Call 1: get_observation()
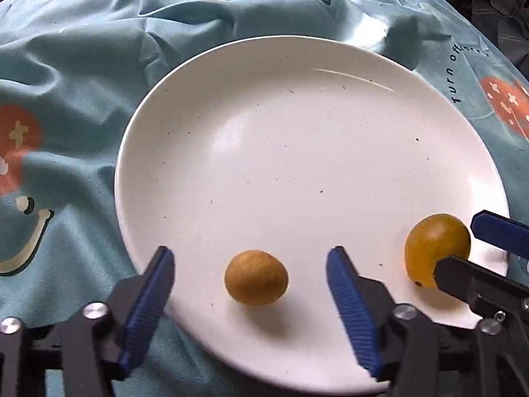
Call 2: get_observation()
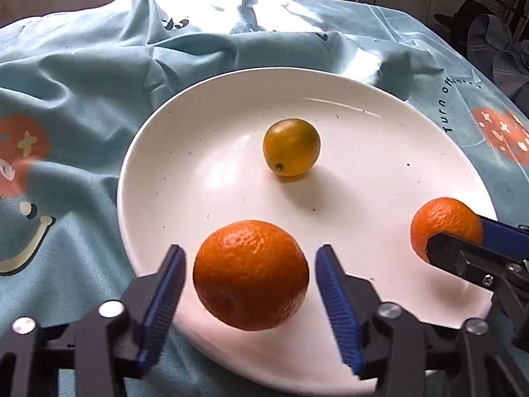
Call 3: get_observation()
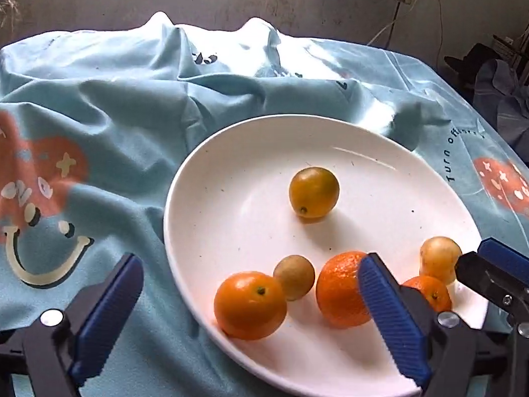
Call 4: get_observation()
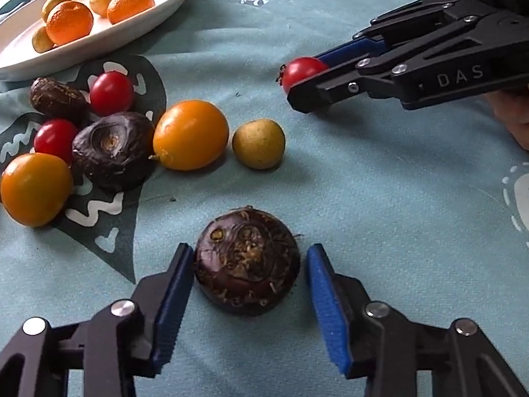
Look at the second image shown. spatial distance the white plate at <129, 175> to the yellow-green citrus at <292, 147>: 0.10 meters
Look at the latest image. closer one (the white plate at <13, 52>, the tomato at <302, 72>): the tomato
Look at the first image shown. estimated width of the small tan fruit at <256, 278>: 0.03 meters
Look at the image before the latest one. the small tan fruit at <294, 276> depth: 0.17 meters
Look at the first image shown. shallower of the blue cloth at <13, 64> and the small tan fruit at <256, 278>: the small tan fruit
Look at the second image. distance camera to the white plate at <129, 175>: 0.17 meters
